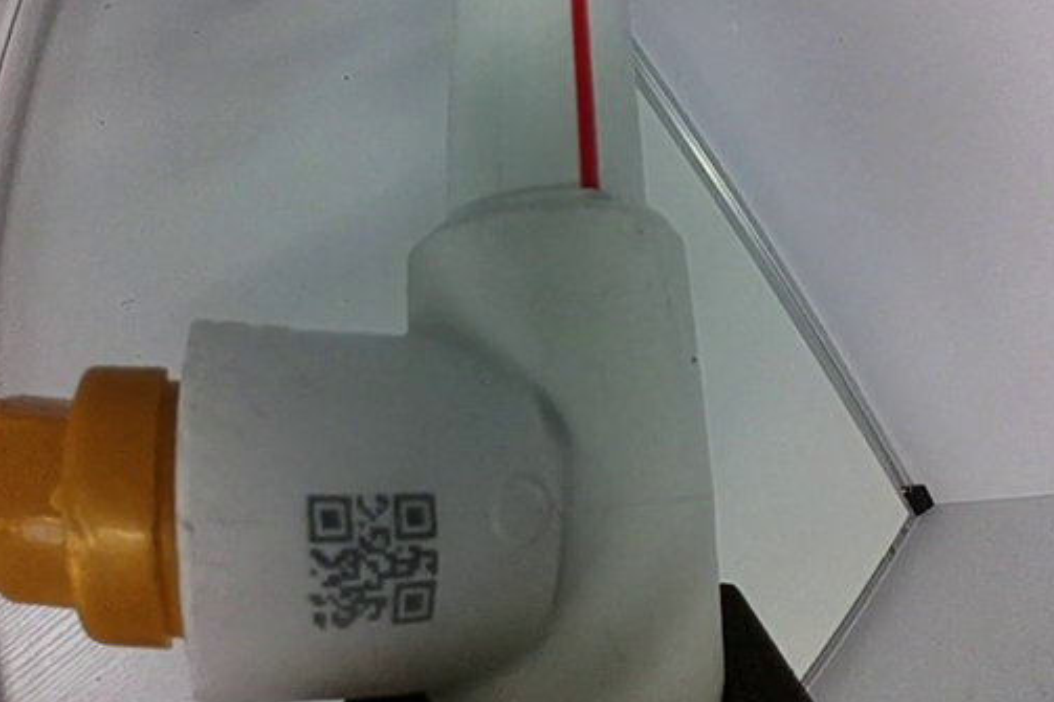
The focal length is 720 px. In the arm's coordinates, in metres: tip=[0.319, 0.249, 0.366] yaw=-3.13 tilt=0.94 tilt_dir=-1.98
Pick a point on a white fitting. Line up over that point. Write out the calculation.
White fitting: at (371, 478)
Where the gripper would land: (593, 612)
Error right in the image ≈ -0.041 m
Error up in the image ≈ 0.016 m
Image right, in the arm's axes = (cos(yaw), sin(yaw)) = (cos(-3.13), sin(-3.13)) = (-1.000, -0.012)
Image up, in the arm's axes = (-sin(yaw), cos(yaw)) = (0.012, -1.000)
Move = error right · image right + error up · image up = -0.041 · (-1.000, -0.012) + 0.016 · (0.012, -1.000) = (0.041, -0.016) m
Goal = tip + move = (0.319, 0.249) + (0.041, -0.016) = (0.360, 0.233) m
Length of the move = √(0.041² + (-0.016)²) = 0.044 m
Lined up before the move (within 0.02 m)? 0.044 ≥ 0.02, so no
